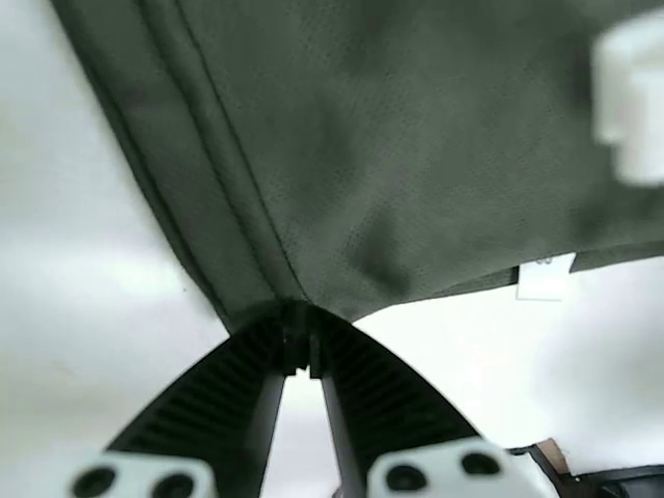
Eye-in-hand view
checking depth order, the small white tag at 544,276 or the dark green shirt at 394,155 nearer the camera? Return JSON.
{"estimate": "dark green shirt"}
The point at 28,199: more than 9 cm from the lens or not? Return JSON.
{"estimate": true}
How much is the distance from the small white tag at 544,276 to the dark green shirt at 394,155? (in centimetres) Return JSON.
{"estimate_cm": 6.7}
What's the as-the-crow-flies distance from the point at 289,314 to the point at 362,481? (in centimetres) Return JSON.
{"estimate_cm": 5.5}
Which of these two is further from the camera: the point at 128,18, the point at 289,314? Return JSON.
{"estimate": "point at 289,314"}
